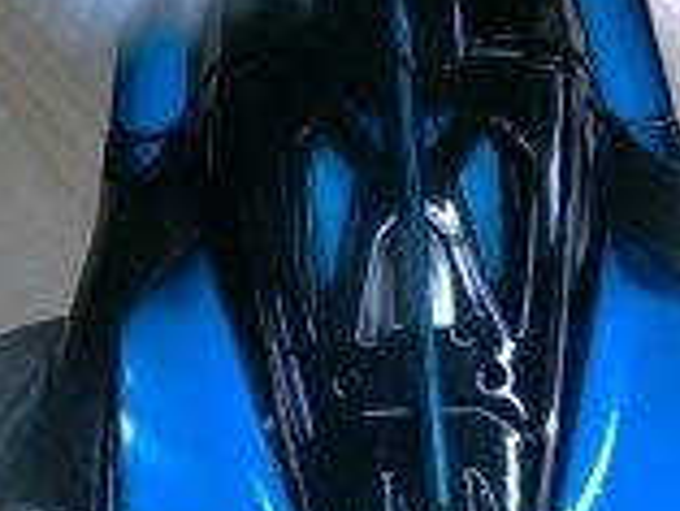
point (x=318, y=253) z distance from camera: 3.0 inches
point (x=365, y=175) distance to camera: 3.0 inches
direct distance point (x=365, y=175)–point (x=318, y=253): 0.3 inches
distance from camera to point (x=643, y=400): 2.8 inches
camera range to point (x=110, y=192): 3.3 inches
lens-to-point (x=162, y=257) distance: 3.0 inches
